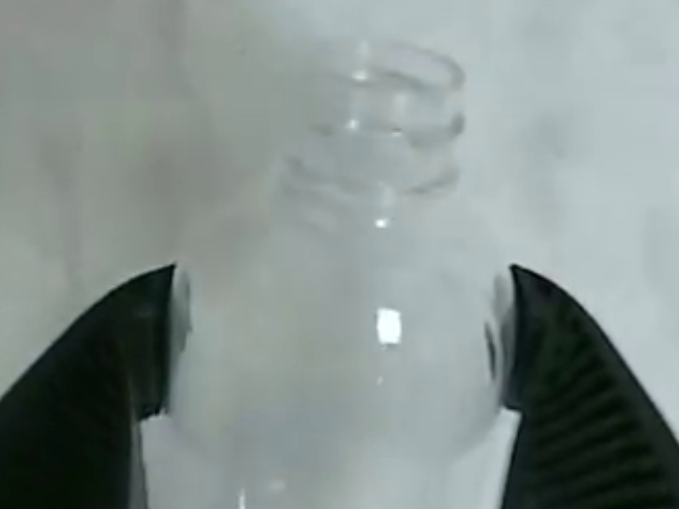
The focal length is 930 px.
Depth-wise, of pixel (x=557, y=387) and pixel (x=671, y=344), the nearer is pixel (x=557, y=387).
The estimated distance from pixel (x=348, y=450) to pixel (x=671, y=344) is 6 centimeters.
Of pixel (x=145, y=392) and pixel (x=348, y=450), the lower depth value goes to pixel (x=145, y=392).
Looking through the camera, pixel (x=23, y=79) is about 17 centimeters away.
